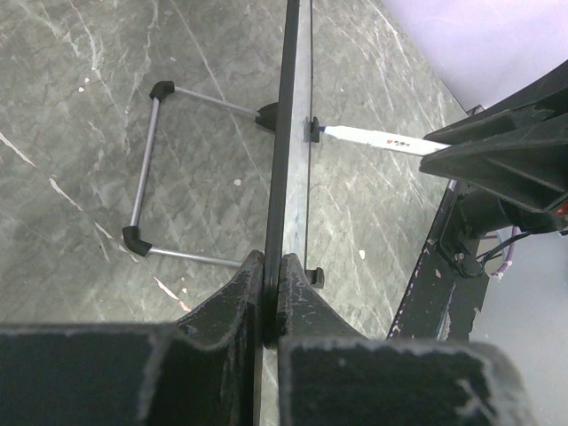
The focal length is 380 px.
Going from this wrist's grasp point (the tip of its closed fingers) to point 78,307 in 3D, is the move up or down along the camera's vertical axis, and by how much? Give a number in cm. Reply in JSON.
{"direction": "down", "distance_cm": 4.4}

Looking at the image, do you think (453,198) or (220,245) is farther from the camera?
(453,198)

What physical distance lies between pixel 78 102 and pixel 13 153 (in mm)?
63

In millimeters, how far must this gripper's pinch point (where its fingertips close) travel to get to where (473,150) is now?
140

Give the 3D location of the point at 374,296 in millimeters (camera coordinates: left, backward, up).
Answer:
(-98, -407, -90)

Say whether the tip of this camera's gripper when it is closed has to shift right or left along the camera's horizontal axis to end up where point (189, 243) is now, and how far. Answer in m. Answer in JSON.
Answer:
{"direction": "left", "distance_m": 0.073}

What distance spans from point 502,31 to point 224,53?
496 millimetres

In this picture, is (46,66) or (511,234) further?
(511,234)

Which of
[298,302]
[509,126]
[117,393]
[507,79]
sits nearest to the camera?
[117,393]

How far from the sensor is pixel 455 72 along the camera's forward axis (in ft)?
2.298

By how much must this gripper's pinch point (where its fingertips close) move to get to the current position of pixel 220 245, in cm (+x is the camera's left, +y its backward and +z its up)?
(5.0, -17.6, -0.9)

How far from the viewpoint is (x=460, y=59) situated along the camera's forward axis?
2.227 ft

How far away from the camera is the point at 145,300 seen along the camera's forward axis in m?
0.277

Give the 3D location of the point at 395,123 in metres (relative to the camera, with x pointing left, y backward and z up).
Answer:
(-0.158, -0.539, 0.126)

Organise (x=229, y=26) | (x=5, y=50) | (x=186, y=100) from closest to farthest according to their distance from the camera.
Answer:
(x=5, y=50), (x=186, y=100), (x=229, y=26)

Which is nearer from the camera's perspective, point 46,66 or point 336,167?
point 46,66

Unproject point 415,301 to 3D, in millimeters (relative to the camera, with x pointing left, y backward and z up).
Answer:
(-153, -439, -102)

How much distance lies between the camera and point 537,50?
61.6 cm

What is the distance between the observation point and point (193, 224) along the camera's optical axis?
0.317 metres

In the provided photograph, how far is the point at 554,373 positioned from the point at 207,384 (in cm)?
70.2

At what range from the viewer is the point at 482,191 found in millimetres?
525

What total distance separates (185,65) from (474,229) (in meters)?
0.430

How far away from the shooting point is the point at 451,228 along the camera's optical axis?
0.519 m

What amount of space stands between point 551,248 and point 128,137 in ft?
2.471

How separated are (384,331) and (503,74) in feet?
1.759

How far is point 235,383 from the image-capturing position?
2.34 inches

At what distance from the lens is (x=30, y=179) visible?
261 millimetres
